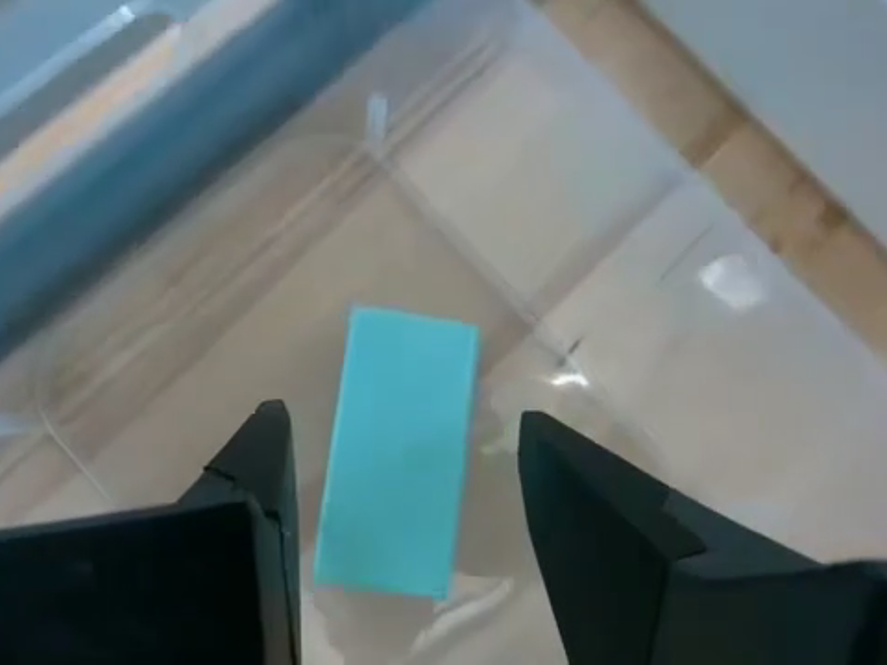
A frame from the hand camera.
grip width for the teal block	3 cm
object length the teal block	6 cm
